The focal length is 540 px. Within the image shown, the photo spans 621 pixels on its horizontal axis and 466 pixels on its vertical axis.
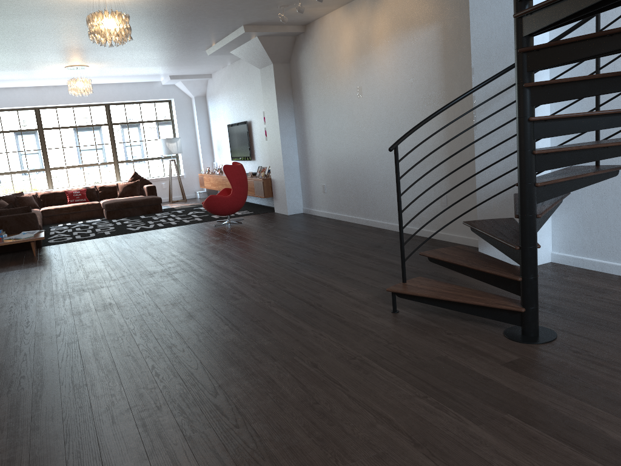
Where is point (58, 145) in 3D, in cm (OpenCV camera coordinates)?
(-603, -208, 1288)

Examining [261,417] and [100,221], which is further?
[100,221]

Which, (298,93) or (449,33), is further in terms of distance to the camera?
(298,93)

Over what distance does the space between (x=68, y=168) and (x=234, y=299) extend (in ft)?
33.3

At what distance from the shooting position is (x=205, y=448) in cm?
238

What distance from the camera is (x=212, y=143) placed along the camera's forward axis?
543 inches

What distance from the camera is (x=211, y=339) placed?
3.71 metres

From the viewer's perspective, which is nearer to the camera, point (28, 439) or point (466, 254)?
point (28, 439)

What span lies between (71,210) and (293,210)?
200 inches

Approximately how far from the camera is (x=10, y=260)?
7470 millimetres

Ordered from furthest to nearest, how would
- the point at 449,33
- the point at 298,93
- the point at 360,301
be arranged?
the point at 298,93
the point at 449,33
the point at 360,301

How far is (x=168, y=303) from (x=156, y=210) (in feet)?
23.4

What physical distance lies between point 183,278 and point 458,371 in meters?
3.39

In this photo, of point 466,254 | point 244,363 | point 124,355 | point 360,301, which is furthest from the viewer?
point 360,301

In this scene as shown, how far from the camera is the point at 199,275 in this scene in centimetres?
557

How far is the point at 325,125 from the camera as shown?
8247 millimetres

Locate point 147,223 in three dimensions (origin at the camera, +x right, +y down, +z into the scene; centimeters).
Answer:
(-300, -17, 991)

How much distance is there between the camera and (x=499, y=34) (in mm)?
4595

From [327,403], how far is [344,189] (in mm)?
5570

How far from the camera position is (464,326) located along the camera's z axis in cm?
351

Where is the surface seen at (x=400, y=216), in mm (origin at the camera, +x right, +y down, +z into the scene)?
(650, -116, 3883)

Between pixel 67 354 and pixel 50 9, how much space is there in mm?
4338

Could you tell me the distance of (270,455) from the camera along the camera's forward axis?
7.47 ft
